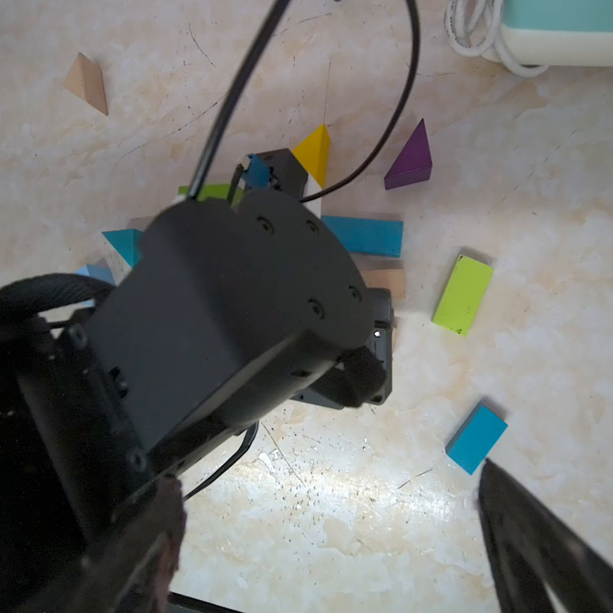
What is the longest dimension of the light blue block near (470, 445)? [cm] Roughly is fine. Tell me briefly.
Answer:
Approximately 5 cm.
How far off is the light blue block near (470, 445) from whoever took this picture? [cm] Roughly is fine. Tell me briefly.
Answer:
Estimated at 29 cm.
